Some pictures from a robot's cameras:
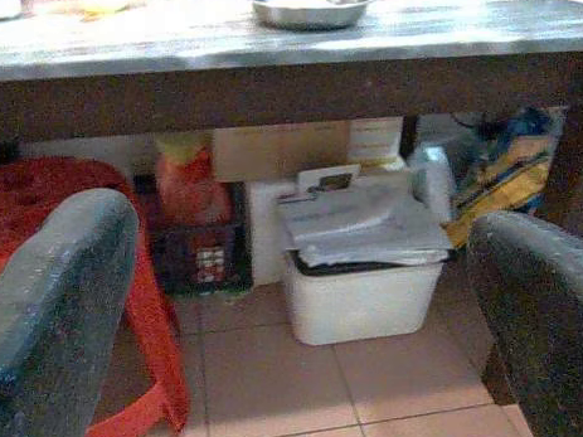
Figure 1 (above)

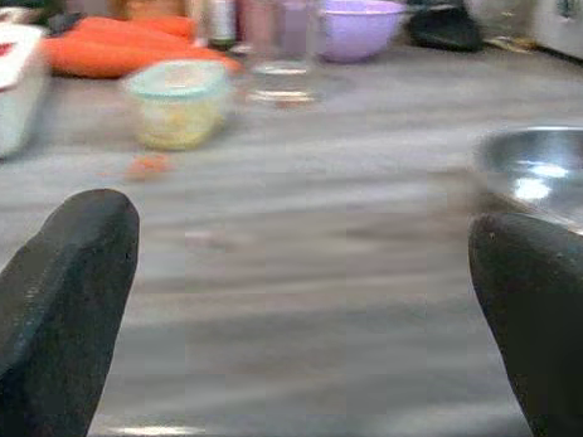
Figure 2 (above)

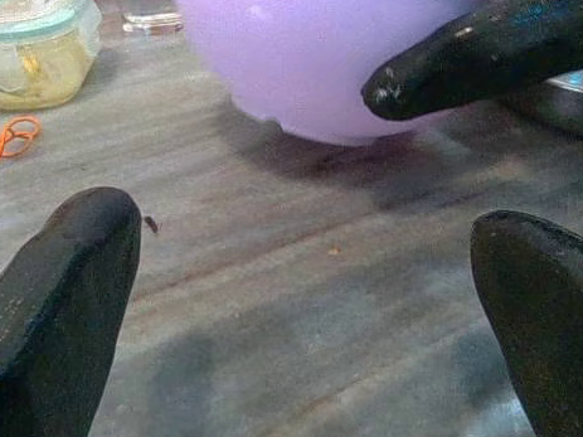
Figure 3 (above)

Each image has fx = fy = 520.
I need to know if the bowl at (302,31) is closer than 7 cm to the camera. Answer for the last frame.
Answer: no
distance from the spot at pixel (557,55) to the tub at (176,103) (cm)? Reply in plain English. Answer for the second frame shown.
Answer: That's roughly 52.4 cm.
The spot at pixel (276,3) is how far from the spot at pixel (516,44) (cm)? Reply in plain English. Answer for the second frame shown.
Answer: Roughly 42.3 cm in a straight line.
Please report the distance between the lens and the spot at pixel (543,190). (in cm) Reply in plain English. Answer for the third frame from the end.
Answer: The spot at pixel (543,190) sits about 80.9 cm away.
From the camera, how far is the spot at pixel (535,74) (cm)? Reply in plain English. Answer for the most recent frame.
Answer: 13.7 cm or so.
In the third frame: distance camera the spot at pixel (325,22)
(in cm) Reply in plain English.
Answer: I'd say 14.3 cm.
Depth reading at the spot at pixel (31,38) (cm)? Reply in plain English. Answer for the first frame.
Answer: Estimated at 54.6 cm.
